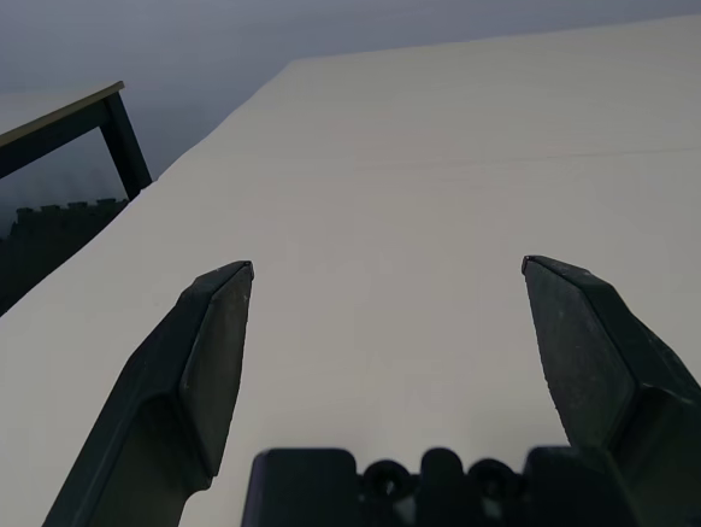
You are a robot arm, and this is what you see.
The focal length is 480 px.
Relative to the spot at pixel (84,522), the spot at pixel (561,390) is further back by 42 mm.
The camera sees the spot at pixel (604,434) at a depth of 84 mm.
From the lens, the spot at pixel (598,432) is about 86 mm away.
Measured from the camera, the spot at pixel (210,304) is 97 mm away.
